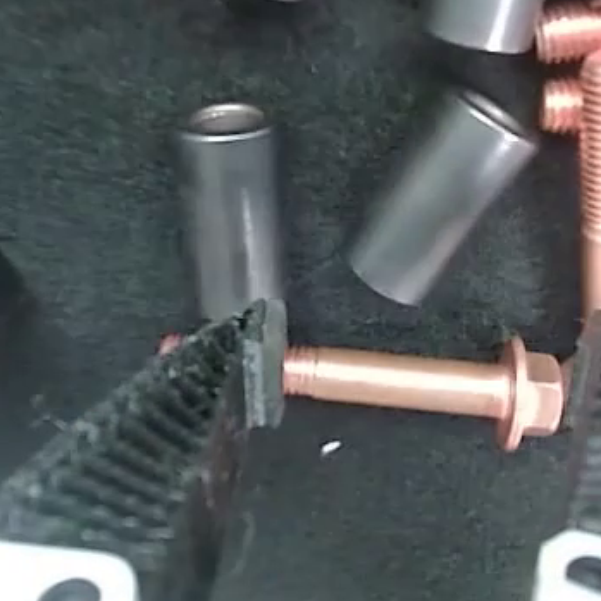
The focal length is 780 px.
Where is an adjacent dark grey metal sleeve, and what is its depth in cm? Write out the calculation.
Position in the image: (228, 205)
Endpoints: (183, 214), (275, 206)
Apparent size = sqrt((275 - 183)^2 + (214 - 206)^2) = 92 px
Physical size: about 1.8 cm
Distance = focal length * physical size / apparent size = 780 * 1.8 / 92 = 15.3 cm
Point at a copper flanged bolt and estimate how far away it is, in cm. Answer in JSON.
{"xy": [426, 383], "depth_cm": 16.0}
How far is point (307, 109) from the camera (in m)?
0.150
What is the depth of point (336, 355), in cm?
16.2
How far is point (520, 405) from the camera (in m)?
0.157
